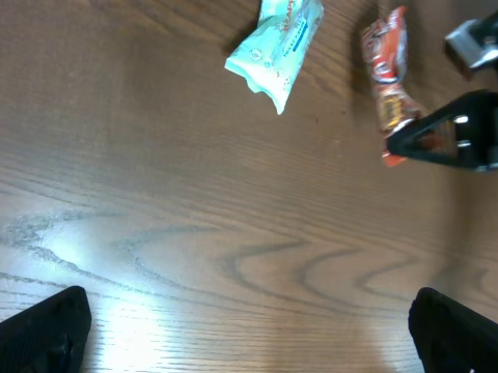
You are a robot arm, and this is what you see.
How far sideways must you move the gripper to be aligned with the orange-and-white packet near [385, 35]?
15.0 cm to the right

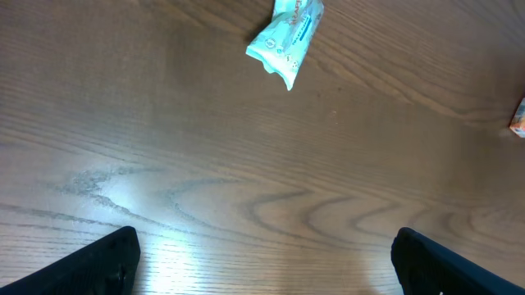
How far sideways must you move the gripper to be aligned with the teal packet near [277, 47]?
1.7 cm to the right

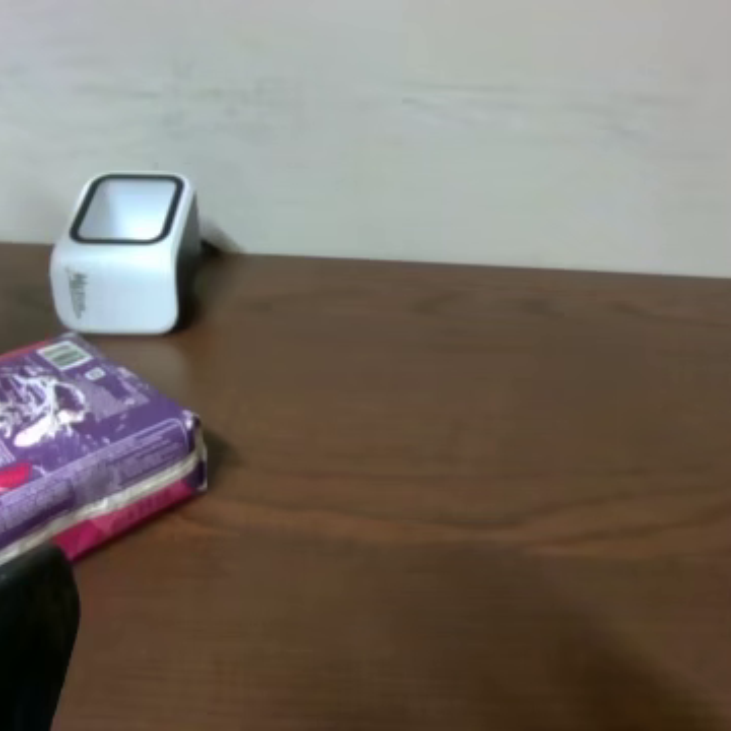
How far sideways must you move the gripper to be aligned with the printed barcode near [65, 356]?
17.8 cm to the left

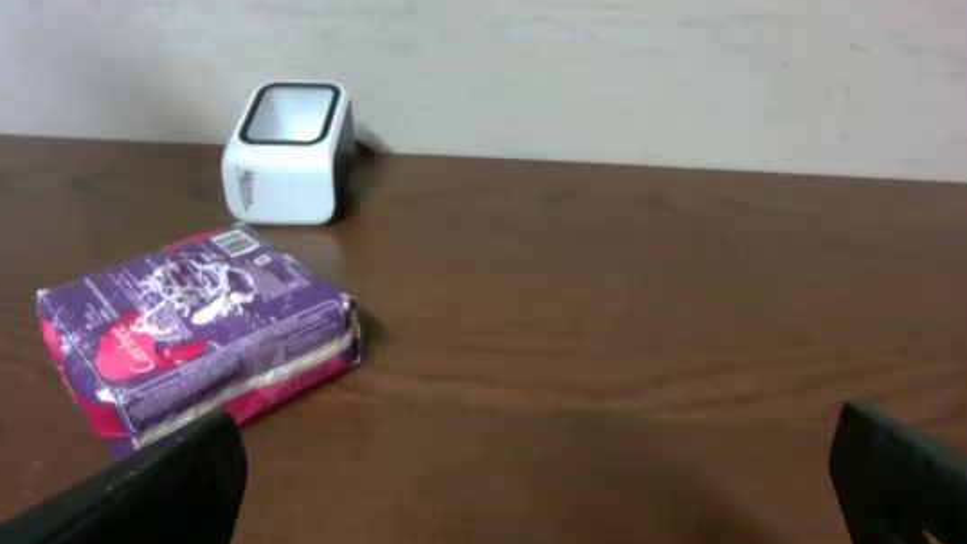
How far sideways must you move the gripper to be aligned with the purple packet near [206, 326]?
15.7 cm to the left

